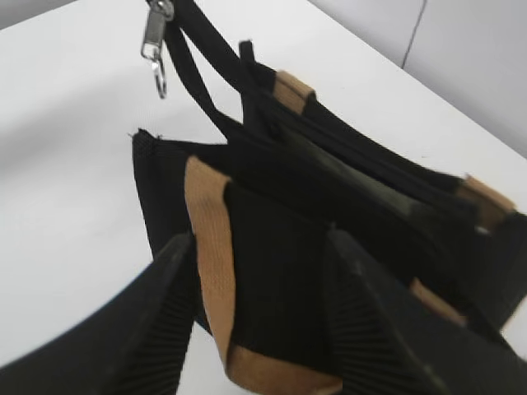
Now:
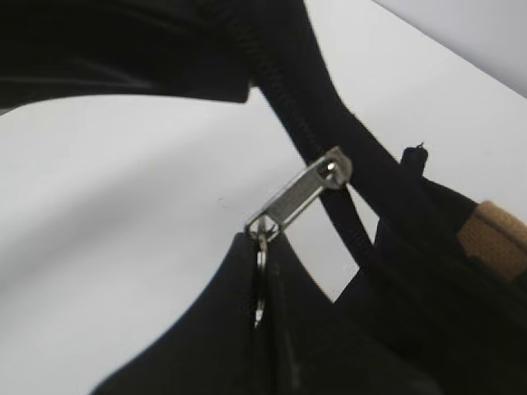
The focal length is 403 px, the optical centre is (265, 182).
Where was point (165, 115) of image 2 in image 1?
[87, 65]
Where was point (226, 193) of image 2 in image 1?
[141, 126]
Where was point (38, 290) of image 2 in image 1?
out of view
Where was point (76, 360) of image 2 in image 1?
[13, 253]
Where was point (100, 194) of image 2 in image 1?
[28, 129]
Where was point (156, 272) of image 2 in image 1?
[80, 186]
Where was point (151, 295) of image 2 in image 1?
[77, 203]
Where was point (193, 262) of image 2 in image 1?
[113, 178]
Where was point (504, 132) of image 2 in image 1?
[359, 80]
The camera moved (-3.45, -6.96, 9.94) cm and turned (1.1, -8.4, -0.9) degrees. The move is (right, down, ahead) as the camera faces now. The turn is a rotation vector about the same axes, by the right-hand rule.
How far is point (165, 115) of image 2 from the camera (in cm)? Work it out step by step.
Same point in image 1: (87, 65)
Lens distortion: small
Corrected for the turn = (87, 65) rotated by (-1.1, 8.4, 0.9) degrees = (156, 77)
Shift in y = 77 - 115 = -38 px
Pixels from centre = 77 - 182 = -105 px
Depth = (focal length * move down - pixels from centre * move ahead) / shift = (403 * (-6.96) - (-105) * 9.94) / (-38) = (-2804.88 - (-1043.7)) / (-38) = -1761.18 / (-38) = 46.3 cm
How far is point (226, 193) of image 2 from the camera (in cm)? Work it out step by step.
Same point in image 1: (141, 126)
Lens distortion: small
Corrected for the turn = (141, 126) rotated by (-1.1, 8.4, 0.9) degrees = (204, 134)
Shift in y = 134 - 193 = -59 px
Pixels from centre = 134 - 182 = -48 px
Depth = (focal length * move down - pixels from centre * move ahead) / shift = (403 * (-6.96) - (-48) * 9.94) / (-59) = (-2804.88 - (-477.12)) / (-59) = -2327.76 / (-59) = 39.5 cm
